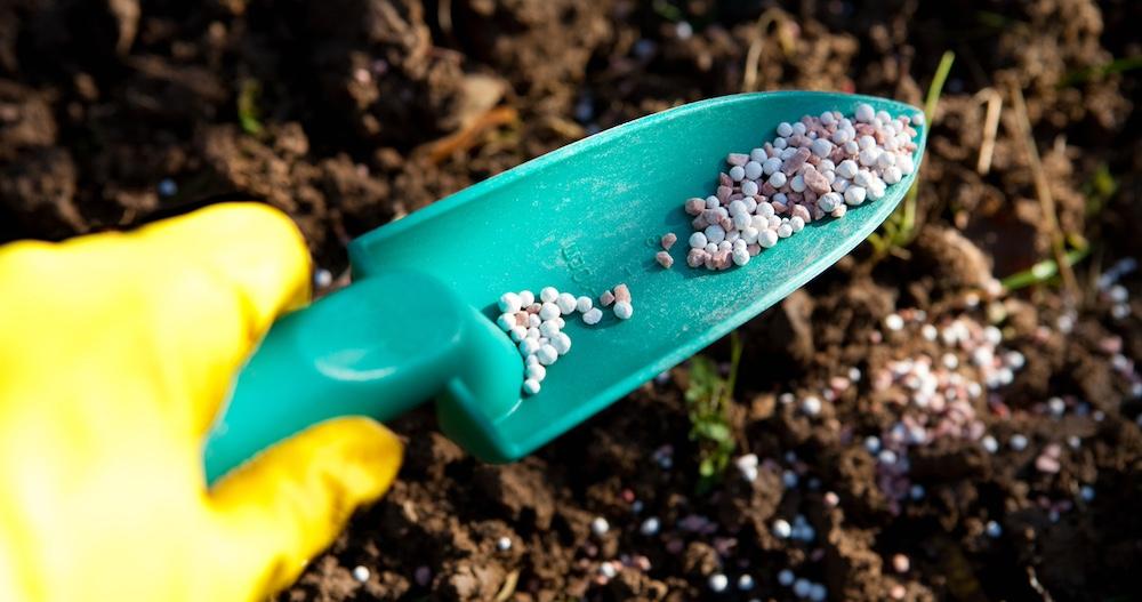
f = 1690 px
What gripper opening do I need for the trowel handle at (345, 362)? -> around 0.03 meters
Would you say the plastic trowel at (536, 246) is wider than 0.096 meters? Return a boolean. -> false
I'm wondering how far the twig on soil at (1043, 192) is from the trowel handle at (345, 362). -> around 0.27 meters
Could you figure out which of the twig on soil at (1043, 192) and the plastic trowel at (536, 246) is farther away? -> the twig on soil
